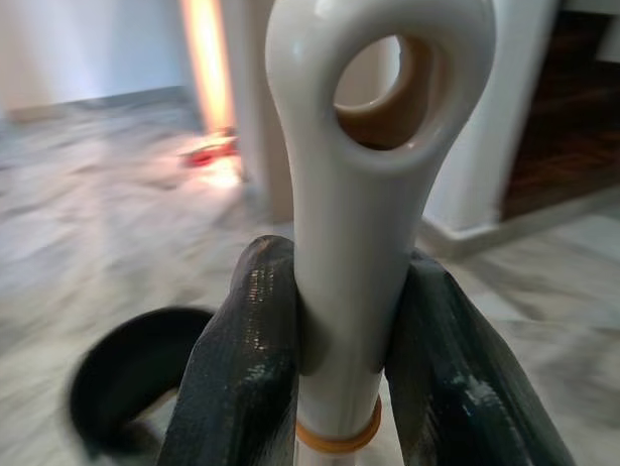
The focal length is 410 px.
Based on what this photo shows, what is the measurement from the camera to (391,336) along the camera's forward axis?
0.083 meters

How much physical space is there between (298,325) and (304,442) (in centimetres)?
4.6

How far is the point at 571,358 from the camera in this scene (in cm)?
93.4

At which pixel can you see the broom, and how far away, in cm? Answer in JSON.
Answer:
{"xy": [357, 240], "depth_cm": 6.4}

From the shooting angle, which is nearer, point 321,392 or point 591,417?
point 321,392

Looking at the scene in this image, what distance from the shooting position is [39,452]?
828mm

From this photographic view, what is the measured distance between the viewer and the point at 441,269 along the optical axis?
7.8cm

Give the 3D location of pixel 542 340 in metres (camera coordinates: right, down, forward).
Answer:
(0.558, 0.257, 0.978)

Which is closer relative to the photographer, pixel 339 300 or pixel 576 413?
pixel 339 300

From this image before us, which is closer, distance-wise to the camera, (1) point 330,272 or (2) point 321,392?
(1) point 330,272

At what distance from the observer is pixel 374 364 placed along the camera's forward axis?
8.5 centimetres

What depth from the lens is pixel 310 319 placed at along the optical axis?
0.075m

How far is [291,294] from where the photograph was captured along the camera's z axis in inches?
2.81

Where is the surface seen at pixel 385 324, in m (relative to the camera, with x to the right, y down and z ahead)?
(0.014, 0.017, 0.078)

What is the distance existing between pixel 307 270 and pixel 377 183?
2.0cm

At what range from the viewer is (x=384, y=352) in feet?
0.280

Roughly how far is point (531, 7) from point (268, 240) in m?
1.077
